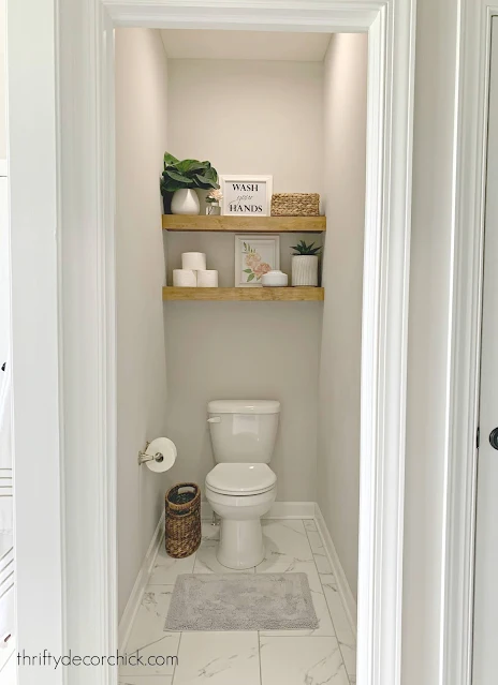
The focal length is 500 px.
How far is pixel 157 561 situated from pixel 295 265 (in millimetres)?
1744

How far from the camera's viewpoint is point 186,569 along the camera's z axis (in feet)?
8.18

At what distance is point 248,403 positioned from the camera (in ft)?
9.48

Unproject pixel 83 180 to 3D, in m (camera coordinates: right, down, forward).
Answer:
(-0.40, -0.39, 1.22)

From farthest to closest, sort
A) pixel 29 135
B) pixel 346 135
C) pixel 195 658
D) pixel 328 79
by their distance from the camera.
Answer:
1. pixel 328 79
2. pixel 346 135
3. pixel 195 658
4. pixel 29 135

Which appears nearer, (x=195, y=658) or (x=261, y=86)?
(x=195, y=658)

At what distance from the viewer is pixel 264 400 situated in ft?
9.84

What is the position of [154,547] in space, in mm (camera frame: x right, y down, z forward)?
(-490, 1058, 2592)

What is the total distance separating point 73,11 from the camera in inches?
46.8

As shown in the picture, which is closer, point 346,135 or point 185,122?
point 346,135

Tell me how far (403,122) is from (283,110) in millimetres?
1910

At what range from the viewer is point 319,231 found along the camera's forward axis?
282 centimetres

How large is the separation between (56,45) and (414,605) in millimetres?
1618

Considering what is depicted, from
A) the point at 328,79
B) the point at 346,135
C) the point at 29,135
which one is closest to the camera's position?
the point at 29,135

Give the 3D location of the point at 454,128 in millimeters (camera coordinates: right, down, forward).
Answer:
(505, -527, 1232)

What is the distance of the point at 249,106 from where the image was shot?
115 inches

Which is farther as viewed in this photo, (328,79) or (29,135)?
(328,79)

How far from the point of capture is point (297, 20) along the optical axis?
4.09 ft

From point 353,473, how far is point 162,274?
4.86ft

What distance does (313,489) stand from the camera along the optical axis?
3094 millimetres

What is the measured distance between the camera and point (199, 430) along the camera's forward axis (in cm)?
304

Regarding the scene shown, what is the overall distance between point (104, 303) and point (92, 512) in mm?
526

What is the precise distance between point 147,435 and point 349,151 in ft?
5.22
